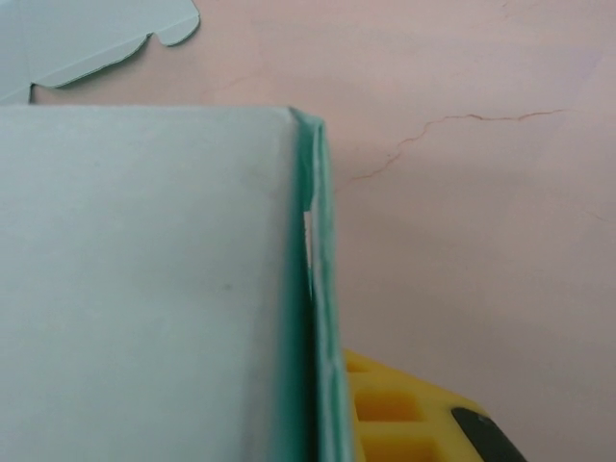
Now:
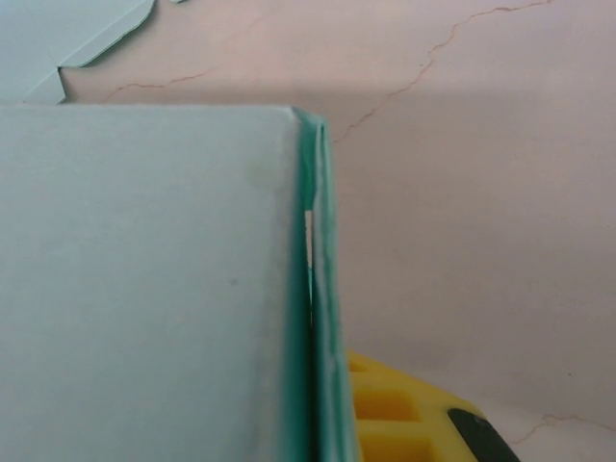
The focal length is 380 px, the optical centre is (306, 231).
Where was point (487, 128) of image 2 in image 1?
[443, 233]
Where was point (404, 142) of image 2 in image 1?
[357, 232]
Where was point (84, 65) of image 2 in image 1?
[58, 87]
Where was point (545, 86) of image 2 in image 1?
[507, 201]
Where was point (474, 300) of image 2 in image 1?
hidden
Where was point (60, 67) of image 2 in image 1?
[33, 84]
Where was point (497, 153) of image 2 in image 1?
[449, 262]
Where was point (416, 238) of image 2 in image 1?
[349, 341]
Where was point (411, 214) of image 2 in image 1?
[349, 312]
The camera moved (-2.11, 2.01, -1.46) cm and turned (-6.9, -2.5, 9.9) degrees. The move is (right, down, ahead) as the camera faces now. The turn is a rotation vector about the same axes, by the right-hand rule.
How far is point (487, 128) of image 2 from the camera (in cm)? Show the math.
In image 1: (443, 233)
Lens distortion: small
Without the rotation = (443, 233) rotated by (6.9, 2.5, -9.9) degrees = (458, 161)
Disparity in y = 161 - 128 = 33 px
Pixels from centre = 161 - 231 = -70 px
Depth = (focal length * move down - pixels from centre * move ahead) / disparity = (380 * 2.01 - (-70) * (-1.46)) / 33 = (763.8 - 102.2) / 33 = 661.6 / 33 = 20.0 cm
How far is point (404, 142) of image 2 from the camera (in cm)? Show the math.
In image 1: (357, 232)
Lens distortion: small
Without the rotation = (357, 232) rotated by (6.9, 2.5, -9.9) degrees = (370, 176)
Disparity in x = 370 - 404 = -34 px
Pixels from centre = 370 - 306 = 64 px
Depth = (focal length * move right - pixels from centre * move ahead) / disparity = (380 * (-2.11) - 64 * (-1.46)) / (-34) = (-801.8 - (-93.44)) / (-34) = -708.36 / (-34) = 20.8 cm
